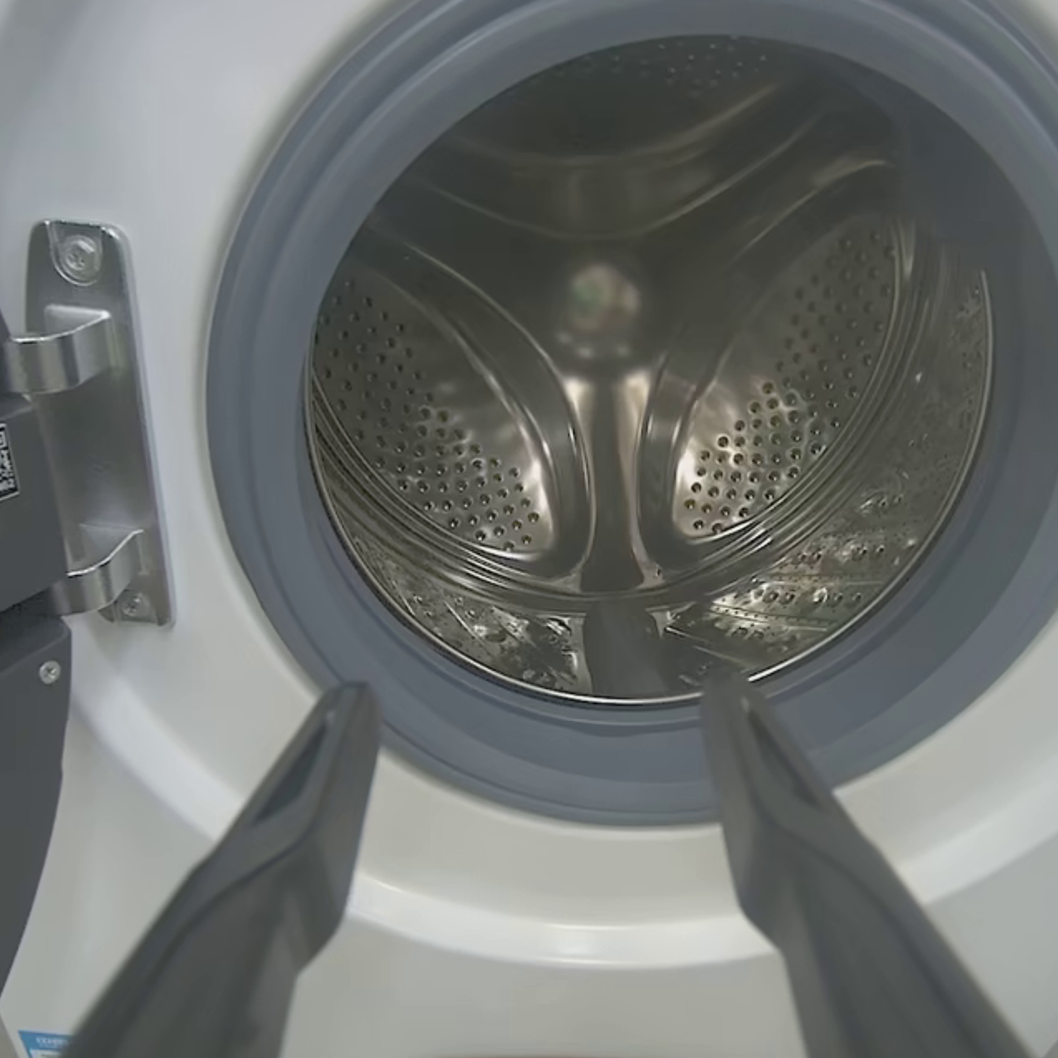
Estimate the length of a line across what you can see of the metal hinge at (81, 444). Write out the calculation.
Actual span ≈ 12.3 cm
Edge pixels: (52, 219), (103, 615)
Span in the image = √((103 − 52)² + (615 − 219)²) = 399 px
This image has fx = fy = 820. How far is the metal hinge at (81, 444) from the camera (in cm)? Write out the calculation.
Depth = focal length × actual span / span in the image = 820 × 12.3 / 399 = 25.3 cm
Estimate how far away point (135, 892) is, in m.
0.358
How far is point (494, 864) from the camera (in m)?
0.385
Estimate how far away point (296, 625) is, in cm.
31.2
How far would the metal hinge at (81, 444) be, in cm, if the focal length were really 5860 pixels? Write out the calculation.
Depth = focal length × actual span / span in the image = 5860 × 12.3 / 399 = 180.6 cm
